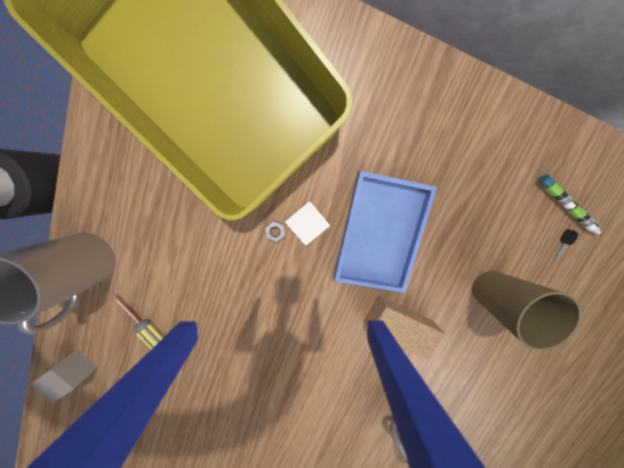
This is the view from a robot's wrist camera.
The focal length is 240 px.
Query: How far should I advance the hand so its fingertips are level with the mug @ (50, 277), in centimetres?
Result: 15.7 cm
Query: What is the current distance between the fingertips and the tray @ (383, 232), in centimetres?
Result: 28.5 cm
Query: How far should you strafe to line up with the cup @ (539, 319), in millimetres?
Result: right by 334 mm
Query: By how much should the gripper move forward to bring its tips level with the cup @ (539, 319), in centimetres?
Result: 19.7 cm
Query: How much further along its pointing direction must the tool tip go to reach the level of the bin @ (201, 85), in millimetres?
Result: 255 mm
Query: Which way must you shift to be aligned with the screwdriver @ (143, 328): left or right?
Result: left
